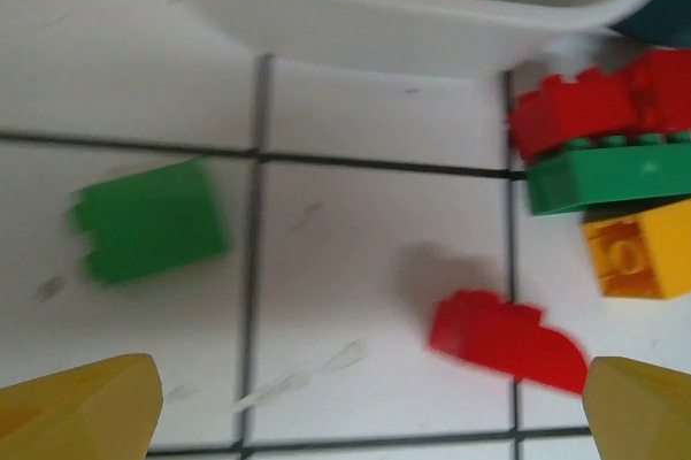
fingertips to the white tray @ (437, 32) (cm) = right 2, up 6, forward 8
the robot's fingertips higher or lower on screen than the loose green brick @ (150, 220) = lower
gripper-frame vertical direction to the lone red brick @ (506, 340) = down
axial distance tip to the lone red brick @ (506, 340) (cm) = 4
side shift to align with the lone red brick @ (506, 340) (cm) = right 4
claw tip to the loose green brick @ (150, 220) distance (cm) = 9
